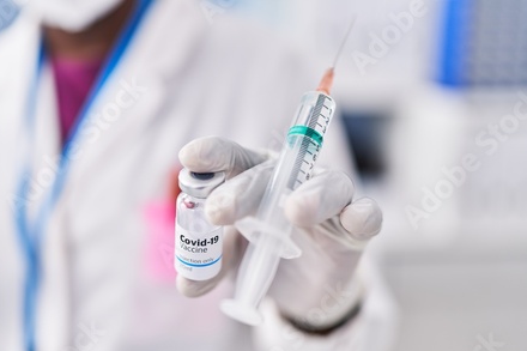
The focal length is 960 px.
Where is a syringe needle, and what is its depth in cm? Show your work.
Position in the image: (331, 71)
Endpoints: (322, 91), (355, 16)
Size in the image = sqrt((355 - 322)**2 + (91 - 16)**2) = 82 px
True size ~ 3.6 cm
Distance = focal length * true size / size in the image = 960 * 3.6 / 82 = 42.1 cm
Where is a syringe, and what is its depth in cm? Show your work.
Position in the image: (276, 197)
Endpoints: (237, 319), (352, 22)
Size in the image = sqrt((352 - 237)**2 + (319 - 22)**2) = 318 px
True size ~ 13.4 cm
Distance = focal length * true size / size in the image = 960 * 13.4 / 318 = 40.5 cm
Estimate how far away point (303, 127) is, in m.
0.406
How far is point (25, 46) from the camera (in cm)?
67.0
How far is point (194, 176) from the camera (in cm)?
39.0
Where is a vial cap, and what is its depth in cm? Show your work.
Position in the image: (199, 182)
Endpoints: (179, 182), (224, 181)
Size in the image = sqrt((224 - 179)**2 + (182 - 181)**2) = 45 px
True size ~ 1.8 cm
Distance = focal length * true size / size in the image = 960 * 1.8 / 45 = 38.4 cm
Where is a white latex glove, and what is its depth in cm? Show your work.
Position in the image: (313, 230)
Endpoints: (188, 144), (356, 288)
Size in the image = sqrt((356 - 188)**2 + (288 - 144)**2) = 221 px
True size ~ 9.3 cm
Distance = focal length * true size / size in the image = 960 * 9.3 / 221 = 40.4 cm
